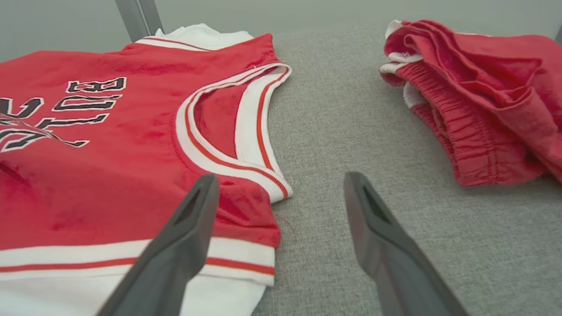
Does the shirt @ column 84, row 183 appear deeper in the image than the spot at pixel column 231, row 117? No
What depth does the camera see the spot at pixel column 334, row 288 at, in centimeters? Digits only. 15
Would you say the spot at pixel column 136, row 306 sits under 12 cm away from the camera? Yes
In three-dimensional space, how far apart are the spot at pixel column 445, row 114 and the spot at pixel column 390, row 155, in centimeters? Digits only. 4
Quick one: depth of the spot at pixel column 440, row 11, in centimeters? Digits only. 71
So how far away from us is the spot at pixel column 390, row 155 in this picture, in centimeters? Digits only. 20
